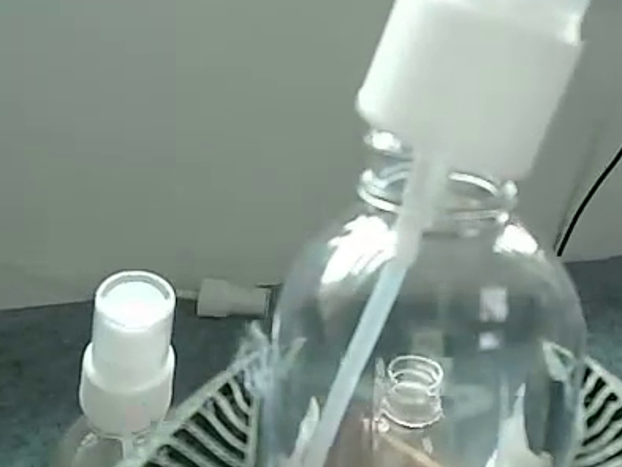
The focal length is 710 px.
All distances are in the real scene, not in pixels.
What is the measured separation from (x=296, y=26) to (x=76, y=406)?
0.733 ft

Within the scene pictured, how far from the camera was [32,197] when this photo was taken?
40.0 centimetres

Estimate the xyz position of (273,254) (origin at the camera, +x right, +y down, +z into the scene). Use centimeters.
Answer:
(-2.4, 1.3, 45.9)

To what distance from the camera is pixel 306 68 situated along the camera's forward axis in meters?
0.409

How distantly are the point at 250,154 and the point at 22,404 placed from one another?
0.573 ft

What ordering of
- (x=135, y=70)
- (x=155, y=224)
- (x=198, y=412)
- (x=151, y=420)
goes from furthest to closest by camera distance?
(x=155, y=224) > (x=135, y=70) > (x=151, y=420) > (x=198, y=412)

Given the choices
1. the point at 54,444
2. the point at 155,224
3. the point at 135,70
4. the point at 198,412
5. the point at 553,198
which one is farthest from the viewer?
the point at 553,198

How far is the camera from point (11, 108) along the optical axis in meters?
0.376

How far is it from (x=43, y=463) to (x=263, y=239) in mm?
182

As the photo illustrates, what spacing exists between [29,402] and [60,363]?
31 millimetres

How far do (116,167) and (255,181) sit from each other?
7.8 cm

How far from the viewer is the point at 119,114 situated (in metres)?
0.392

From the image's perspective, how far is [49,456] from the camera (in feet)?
1.057

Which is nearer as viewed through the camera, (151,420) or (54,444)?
(151,420)

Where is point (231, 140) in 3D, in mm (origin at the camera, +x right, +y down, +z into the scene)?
(-45, -54, 417)

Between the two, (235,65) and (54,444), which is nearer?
(54,444)

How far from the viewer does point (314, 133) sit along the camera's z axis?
1.408ft

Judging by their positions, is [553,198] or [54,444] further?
[553,198]

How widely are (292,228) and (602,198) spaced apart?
0.238 metres

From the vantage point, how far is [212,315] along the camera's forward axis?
42.5cm

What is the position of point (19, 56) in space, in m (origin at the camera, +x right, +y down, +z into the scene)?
(-0.140, -0.086, 0.365)

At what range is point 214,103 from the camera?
15.89 inches

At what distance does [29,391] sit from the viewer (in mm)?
359
